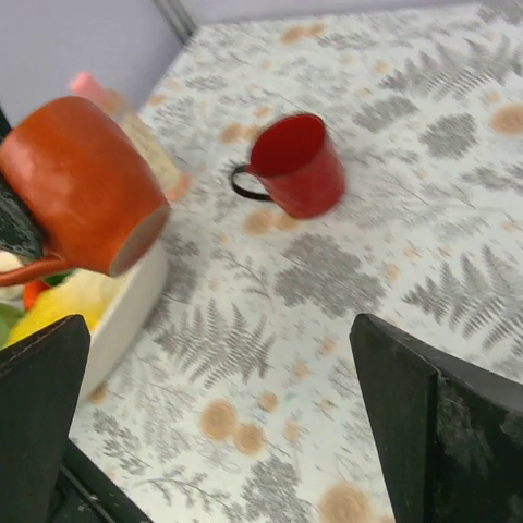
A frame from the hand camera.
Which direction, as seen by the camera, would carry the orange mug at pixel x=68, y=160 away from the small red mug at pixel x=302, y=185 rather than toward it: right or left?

Left.

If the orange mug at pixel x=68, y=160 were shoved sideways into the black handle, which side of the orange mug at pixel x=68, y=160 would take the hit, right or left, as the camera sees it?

Right.

